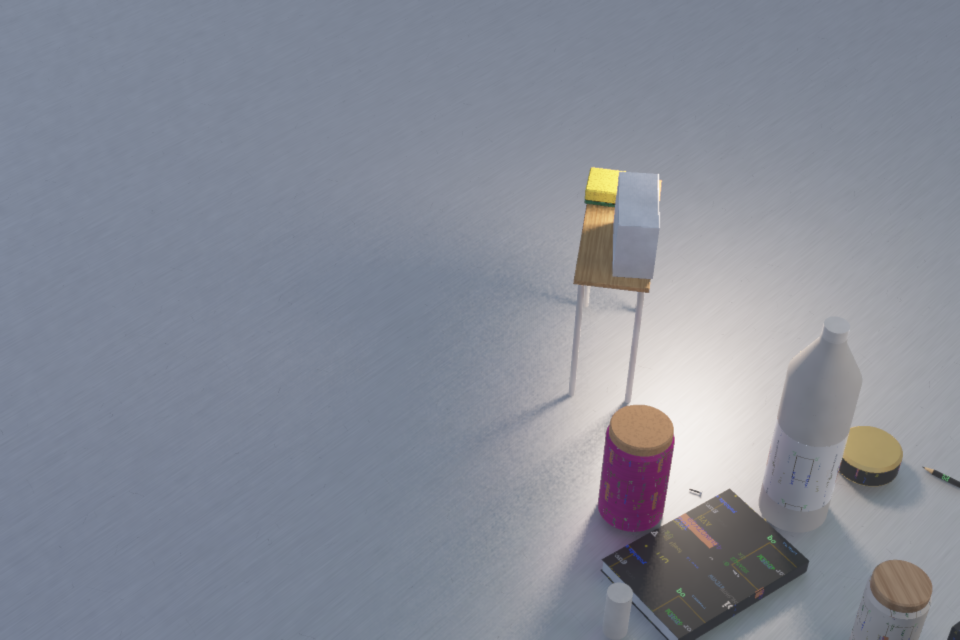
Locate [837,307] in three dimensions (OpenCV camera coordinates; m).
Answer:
(0.534, -0.019, 2.210)

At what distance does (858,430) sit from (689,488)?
0.807 ft

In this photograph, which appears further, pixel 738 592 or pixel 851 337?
pixel 851 337

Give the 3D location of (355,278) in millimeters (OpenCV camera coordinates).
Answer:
(-188, -63, 2232)

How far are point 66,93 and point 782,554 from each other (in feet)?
4.956

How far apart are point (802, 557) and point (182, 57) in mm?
1501

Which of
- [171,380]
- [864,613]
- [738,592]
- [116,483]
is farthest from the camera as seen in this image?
[171,380]

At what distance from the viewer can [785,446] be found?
1796 millimetres

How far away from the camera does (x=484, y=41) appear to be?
2.768m

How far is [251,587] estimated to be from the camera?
5.854ft

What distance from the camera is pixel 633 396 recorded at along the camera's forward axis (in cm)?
205.3

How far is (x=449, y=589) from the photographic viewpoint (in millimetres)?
1790

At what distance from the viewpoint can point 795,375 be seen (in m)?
1.739

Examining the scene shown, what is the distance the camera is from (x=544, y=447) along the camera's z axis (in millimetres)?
1974

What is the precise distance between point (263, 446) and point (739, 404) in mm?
654

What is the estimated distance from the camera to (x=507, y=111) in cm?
258.9
